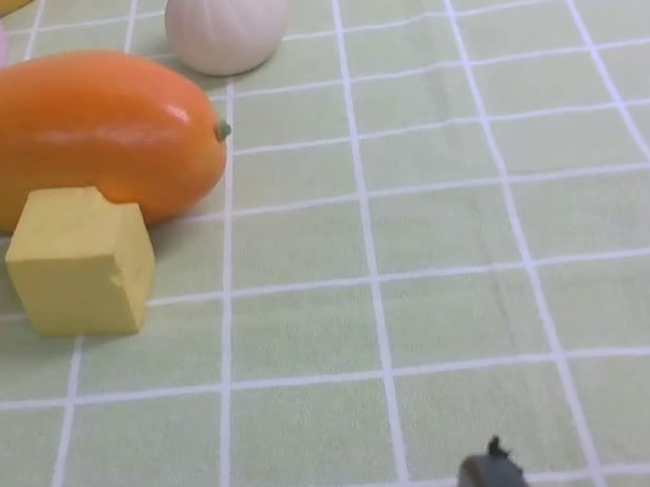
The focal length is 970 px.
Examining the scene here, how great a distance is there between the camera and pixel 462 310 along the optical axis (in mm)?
313

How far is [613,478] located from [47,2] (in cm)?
36.0

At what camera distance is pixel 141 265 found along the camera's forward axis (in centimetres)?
32.2

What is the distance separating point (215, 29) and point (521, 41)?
12.5 centimetres

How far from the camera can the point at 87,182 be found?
319 mm

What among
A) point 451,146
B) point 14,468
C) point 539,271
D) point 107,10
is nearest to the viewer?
point 14,468

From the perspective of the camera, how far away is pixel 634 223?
335 mm

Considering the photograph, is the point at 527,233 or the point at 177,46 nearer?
the point at 527,233

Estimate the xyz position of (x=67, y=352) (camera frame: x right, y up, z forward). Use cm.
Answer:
(-8.5, -3.6, 31.5)

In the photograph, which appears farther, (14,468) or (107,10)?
(107,10)

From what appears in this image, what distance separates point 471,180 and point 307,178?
0.059 meters

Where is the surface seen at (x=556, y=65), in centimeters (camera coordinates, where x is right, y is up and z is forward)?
(9.0, 7.0, 40.2)

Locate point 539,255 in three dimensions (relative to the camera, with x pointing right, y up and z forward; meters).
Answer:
(0.069, -0.004, 0.328)

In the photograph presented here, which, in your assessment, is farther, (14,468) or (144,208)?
(144,208)

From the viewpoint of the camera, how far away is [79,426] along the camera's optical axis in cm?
29.1

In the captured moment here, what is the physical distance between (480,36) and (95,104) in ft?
0.602

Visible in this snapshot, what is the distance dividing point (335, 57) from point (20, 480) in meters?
0.228

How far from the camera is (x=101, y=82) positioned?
0.314 m

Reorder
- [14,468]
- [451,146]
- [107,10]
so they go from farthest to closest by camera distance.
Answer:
[107,10] > [451,146] > [14,468]

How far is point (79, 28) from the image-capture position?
1.531 ft

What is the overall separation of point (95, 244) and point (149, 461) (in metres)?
0.069

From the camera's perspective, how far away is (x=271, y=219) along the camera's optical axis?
353 mm

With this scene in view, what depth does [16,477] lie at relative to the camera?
279mm
